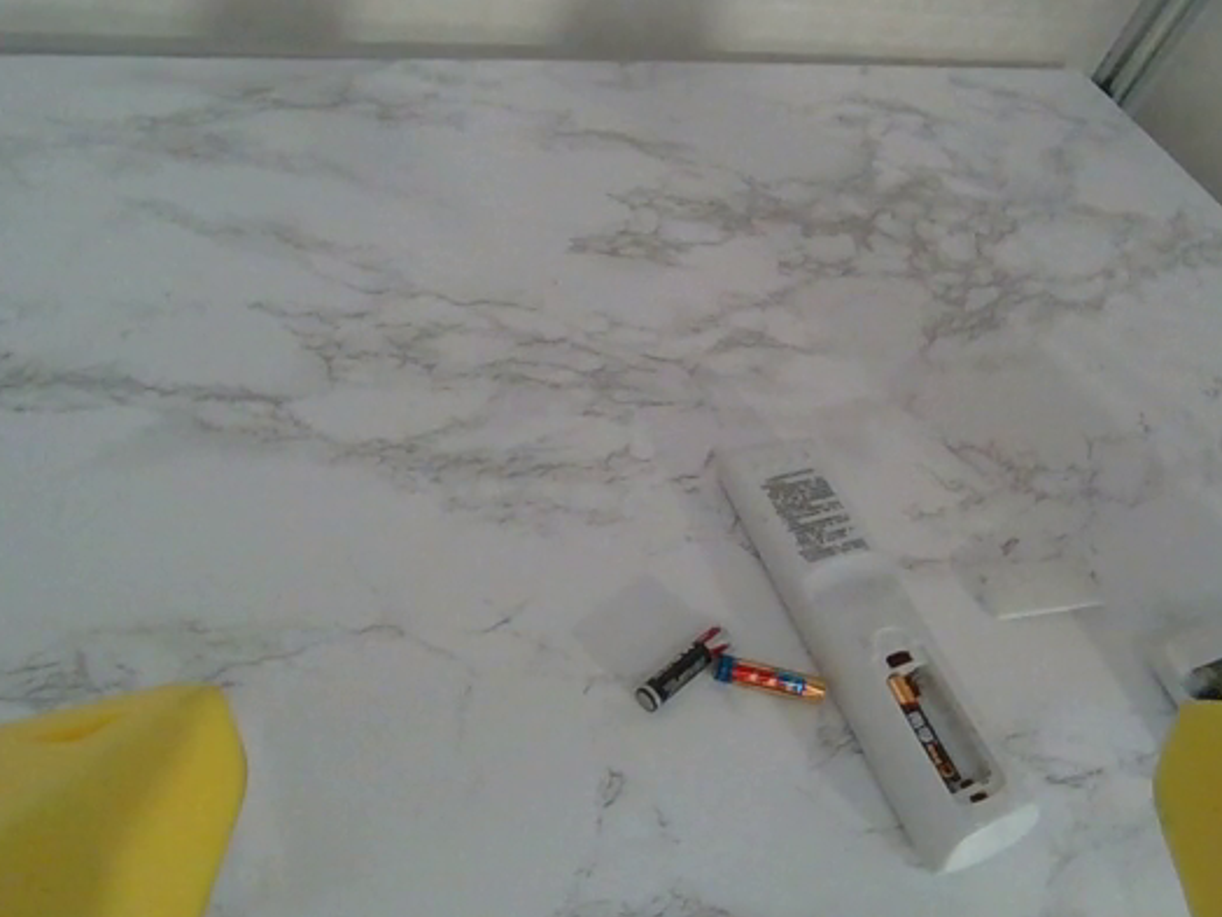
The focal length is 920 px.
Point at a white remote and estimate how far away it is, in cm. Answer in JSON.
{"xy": [864, 638], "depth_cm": 35.1}
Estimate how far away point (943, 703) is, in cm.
34.3
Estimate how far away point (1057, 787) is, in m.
0.36
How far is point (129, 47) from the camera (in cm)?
47.1
